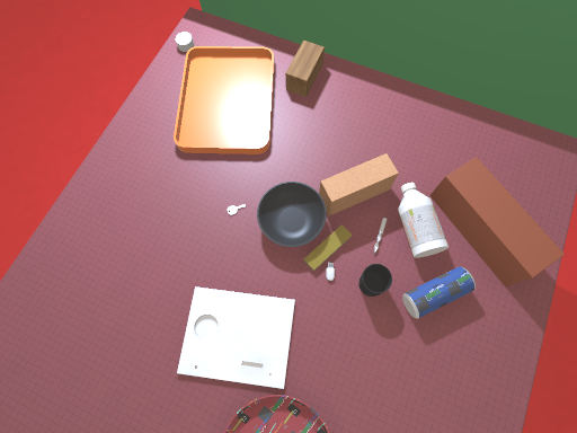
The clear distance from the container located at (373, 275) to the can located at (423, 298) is 1.4 in.
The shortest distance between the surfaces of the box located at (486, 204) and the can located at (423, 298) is 2.4 in.
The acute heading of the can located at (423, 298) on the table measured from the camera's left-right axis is 25 degrees.
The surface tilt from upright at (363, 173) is 90 degrees.
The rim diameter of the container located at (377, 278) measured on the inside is 2.1 in.
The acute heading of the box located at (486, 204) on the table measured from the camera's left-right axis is 58 degrees.
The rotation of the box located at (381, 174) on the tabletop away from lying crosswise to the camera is 24 degrees.
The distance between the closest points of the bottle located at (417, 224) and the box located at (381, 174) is 0.7 in.
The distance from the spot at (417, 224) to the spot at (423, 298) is 5.7 in.
